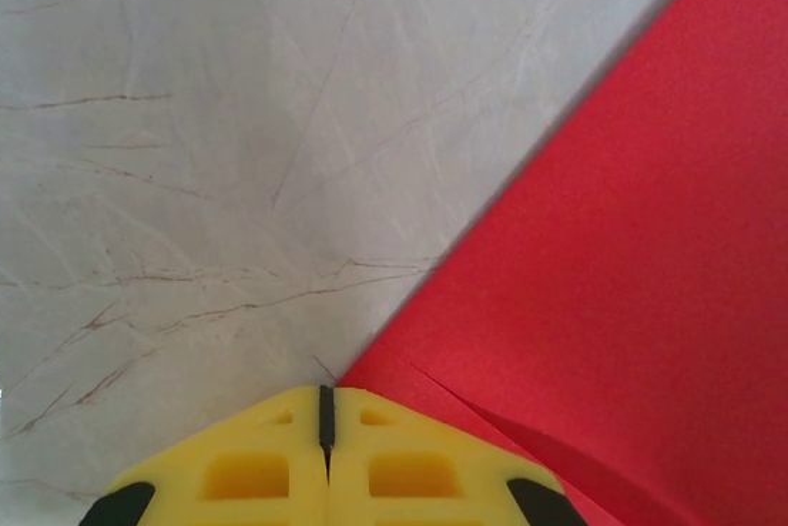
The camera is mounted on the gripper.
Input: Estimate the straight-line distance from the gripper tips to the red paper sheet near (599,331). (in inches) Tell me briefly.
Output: Roughly 2.0 inches.
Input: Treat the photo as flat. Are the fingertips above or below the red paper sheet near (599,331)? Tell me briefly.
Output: The fingertips appear below the red paper sheet near (599,331) in the photo.
